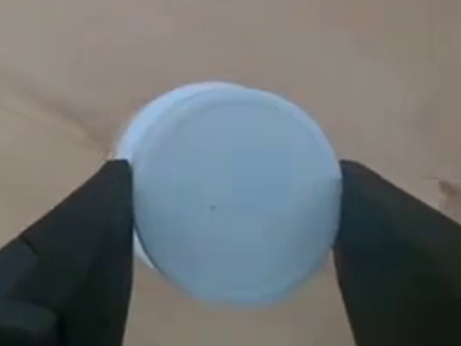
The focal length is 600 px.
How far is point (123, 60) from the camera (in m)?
0.170
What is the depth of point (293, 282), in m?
0.098
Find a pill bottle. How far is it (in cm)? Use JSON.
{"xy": [230, 195], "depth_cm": 9.8}
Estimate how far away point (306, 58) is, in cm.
17.4
